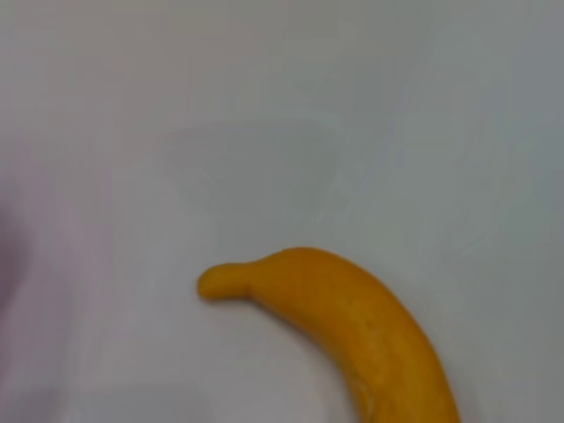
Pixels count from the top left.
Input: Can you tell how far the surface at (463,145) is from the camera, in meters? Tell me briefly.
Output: The camera sees the surface at (463,145) at a depth of 0.327 m.
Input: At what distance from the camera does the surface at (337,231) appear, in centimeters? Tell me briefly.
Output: In this image, the depth of the surface at (337,231) is roughly 29.1 cm.
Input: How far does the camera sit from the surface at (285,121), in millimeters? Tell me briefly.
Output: Seen from the camera, the surface at (285,121) lies at a depth of 339 mm.
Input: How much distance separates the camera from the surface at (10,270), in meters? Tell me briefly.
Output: In this image, the depth of the surface at (10,270) is roughly 0.278 m.
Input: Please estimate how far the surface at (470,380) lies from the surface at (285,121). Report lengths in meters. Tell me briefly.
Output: The real-world distance between the surface at (470,380) and the surface at (285,121) is approximately 0.184 m.
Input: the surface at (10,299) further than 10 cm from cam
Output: yes
